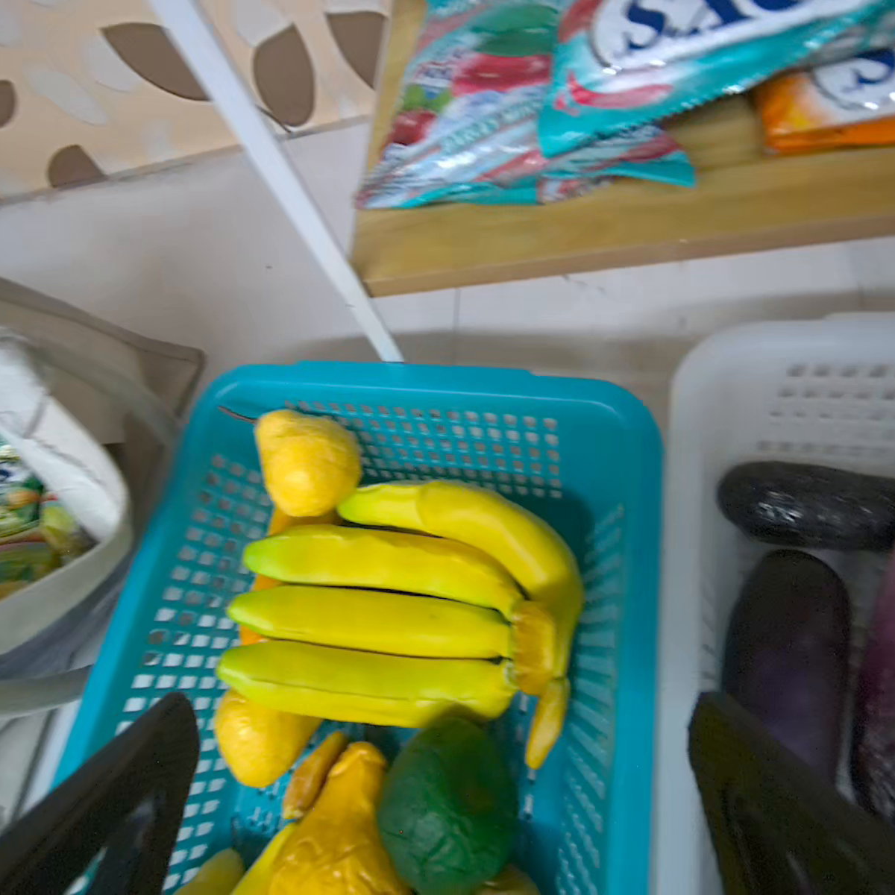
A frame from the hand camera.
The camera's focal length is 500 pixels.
<question>Is more or less of the shelf board @ x=758, y=203 found on the photo's left half than on its right half?</question>
<answer>less</answer>
<question>In a sideways sweep starting at the far left edge of the camera view, does the gripper line up with the dark eggplant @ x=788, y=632 before or after its current spot?</question>
<answer>after</answer>
